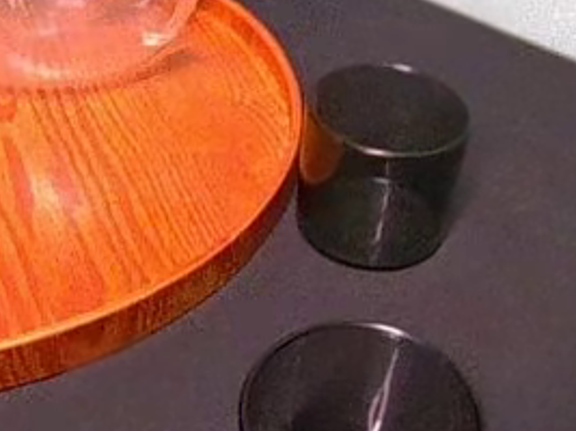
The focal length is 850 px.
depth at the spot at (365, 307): 32.8 centimeters
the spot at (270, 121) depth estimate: 42.1 centimeters
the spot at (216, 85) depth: 44.3 centimeters
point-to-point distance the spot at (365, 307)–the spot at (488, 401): 6.2 centimeters
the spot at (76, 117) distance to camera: 41.5 centimeters
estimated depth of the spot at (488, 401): 29.3 centimeters
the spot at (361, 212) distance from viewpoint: 33.0 centimeters
